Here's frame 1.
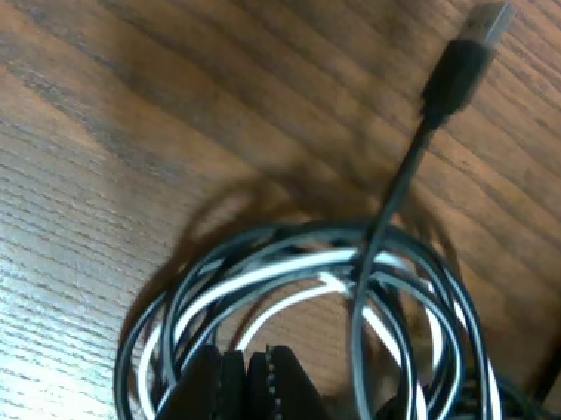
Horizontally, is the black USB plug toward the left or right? Right.
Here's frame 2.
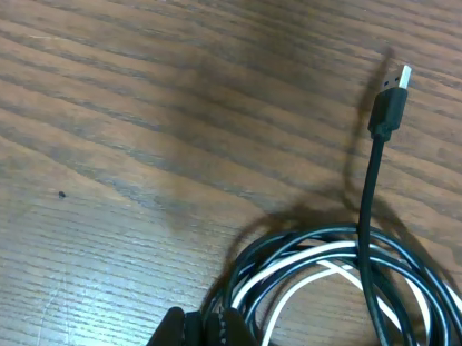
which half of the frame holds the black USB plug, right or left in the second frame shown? Right.
